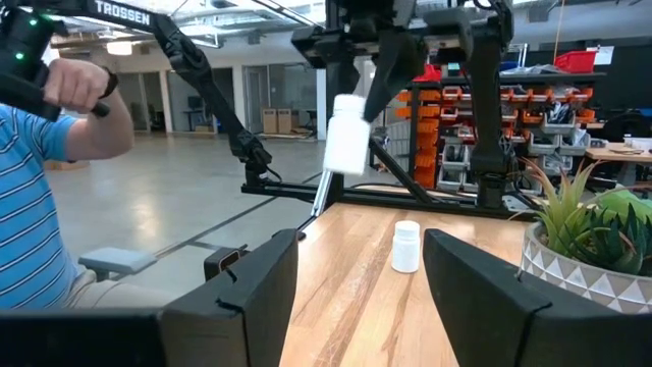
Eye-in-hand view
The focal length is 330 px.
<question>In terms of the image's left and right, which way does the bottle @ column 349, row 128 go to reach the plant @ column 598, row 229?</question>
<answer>Right</answer>
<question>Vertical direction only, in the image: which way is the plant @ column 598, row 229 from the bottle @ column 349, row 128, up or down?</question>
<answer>Down</answer>
